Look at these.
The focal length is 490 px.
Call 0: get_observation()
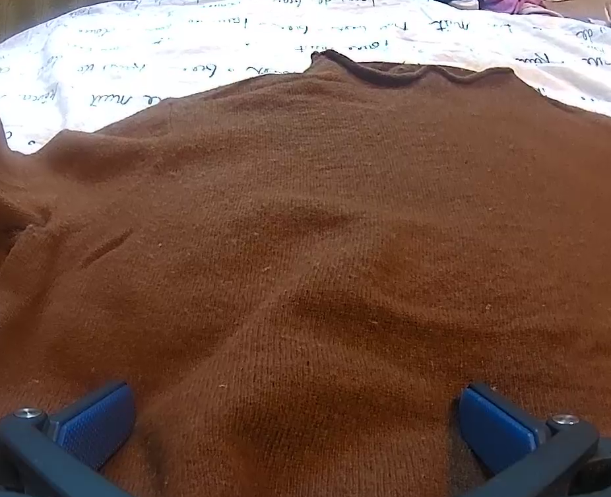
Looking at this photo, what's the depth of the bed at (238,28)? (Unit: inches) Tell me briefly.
Roughly 17.8 in.

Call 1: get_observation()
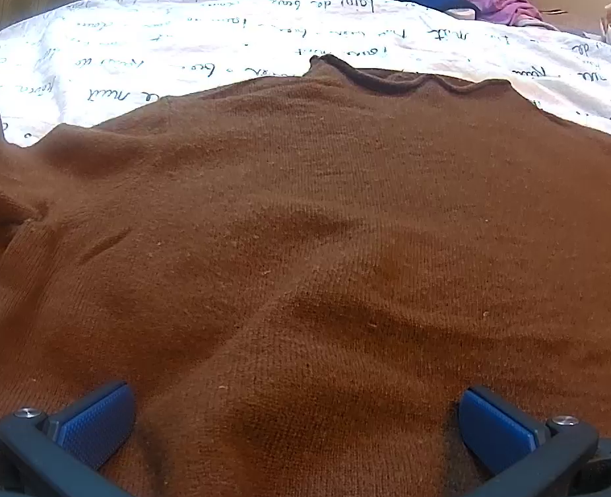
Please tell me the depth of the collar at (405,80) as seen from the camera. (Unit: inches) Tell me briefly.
14.1 in.

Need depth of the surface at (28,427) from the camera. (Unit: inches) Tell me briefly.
Depth: 3.2 in.

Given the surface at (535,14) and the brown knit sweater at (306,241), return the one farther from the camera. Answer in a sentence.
The surface at (535,14), it's more distant.

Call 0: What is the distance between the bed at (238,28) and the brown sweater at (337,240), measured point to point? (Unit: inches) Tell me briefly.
roughly 13.8 in

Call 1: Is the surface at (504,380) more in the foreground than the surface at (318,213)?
yes

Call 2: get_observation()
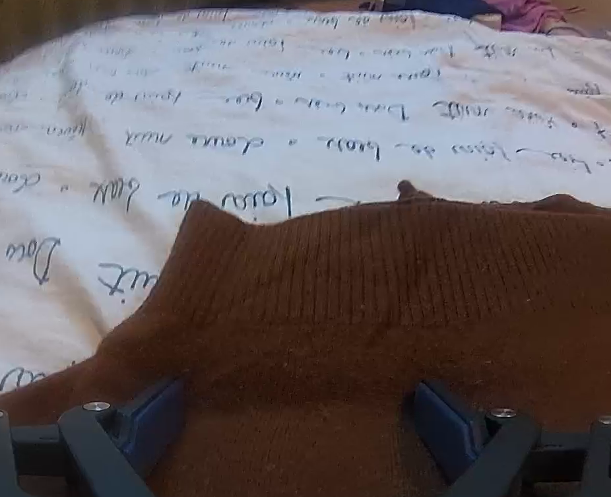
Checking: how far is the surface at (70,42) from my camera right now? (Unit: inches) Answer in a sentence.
I'd say 19.5 in.

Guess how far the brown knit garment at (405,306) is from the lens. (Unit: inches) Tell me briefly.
About 6.6 in.

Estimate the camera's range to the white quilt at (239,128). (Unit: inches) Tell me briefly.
About 12.3 in.

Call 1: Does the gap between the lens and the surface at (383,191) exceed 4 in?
yes

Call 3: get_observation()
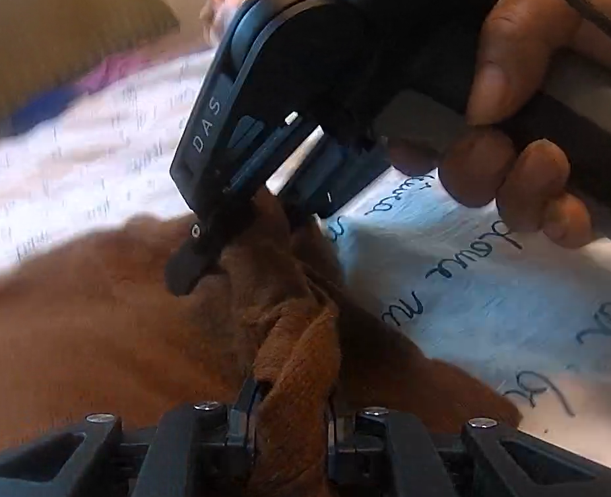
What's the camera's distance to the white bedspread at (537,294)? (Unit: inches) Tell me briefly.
Close to 7.3 in.

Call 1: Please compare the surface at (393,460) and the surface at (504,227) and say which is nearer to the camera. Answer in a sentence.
The nearer one is the surface at (393,460).

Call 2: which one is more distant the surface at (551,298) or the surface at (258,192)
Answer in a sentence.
The surface at (258,192) is the farther one.

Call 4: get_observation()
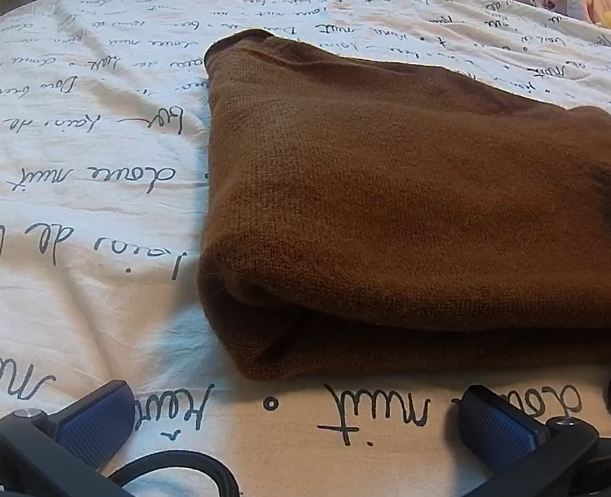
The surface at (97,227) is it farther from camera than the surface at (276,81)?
no

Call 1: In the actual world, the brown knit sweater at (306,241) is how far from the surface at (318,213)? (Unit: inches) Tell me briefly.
0.8 in

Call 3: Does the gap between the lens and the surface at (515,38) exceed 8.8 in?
no

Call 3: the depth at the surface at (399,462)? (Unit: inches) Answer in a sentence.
The surface at (399,462) sits about 3.1 in away.

